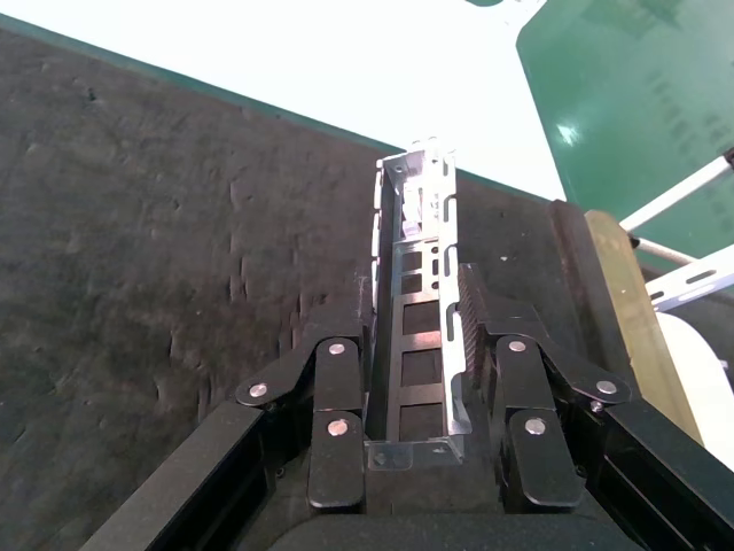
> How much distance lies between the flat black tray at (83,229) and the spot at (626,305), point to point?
About 0.281 m.
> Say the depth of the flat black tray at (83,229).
About 0.171 m.
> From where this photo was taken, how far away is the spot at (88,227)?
About 0.172 m.
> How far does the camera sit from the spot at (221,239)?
About 0.194 m.
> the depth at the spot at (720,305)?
About 1.219 m.
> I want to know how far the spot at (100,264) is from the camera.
About 0.168 m.
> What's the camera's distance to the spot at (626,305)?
About 0.292 m.
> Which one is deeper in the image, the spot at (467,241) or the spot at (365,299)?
The spot at (467,241).
